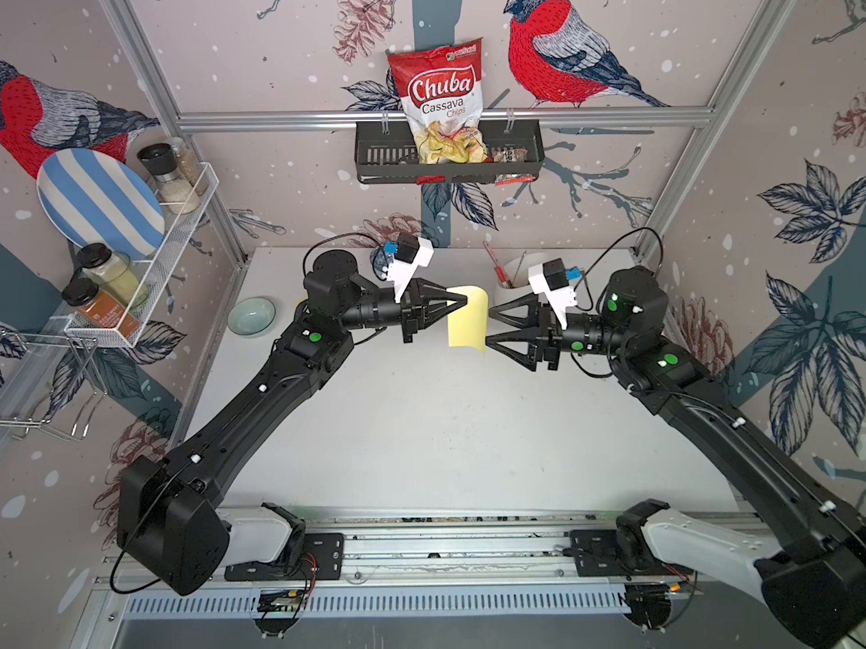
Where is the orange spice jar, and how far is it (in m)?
(83, 296), 0.599 m
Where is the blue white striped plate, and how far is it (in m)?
(86, 197), 0.706 m
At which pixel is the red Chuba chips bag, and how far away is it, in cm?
(439, 85), 80.9 cm
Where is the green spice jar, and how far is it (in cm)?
(111, 270), 65.2 cm
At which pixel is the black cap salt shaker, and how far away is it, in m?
(161, 161), 0.797 m
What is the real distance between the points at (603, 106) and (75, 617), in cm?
141.0
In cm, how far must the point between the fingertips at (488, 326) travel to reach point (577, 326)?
12.5
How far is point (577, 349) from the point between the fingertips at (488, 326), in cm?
12.8
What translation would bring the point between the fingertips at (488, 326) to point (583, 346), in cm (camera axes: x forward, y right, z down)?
-5.0, 12.4, 2.3
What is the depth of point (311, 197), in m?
1.145
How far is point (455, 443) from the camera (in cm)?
88.7
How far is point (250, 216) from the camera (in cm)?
118.8
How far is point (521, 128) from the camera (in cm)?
94.2
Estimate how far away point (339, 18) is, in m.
0.826
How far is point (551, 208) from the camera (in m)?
1.200
